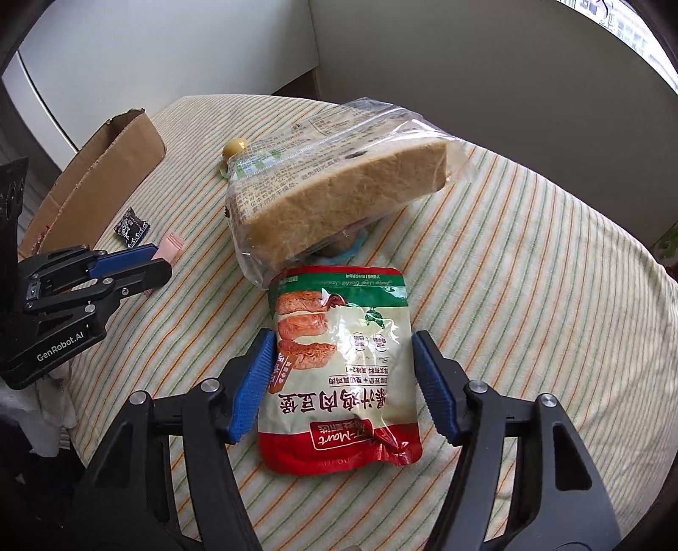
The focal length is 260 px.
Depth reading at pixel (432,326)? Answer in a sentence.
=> The distance from the camera to pixel (432,326) is 12.1 centimetres.
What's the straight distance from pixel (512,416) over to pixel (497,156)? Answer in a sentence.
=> Between pixel (512,416) and pixel (497,156), the distance is 19.0 centimetres.
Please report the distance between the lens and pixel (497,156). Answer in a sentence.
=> The distance between the lens and pixel (497,156) is 17.0 centimetres.
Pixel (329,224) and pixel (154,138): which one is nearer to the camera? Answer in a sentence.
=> Of pixel (329,224) and pixel (154,138), nearest the camera position is pixel (329,224).
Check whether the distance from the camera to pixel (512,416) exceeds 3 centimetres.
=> yes
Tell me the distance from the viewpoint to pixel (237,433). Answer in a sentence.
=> The distance between the camera and pixel (237,433) comes out to 6.4 centimetres.
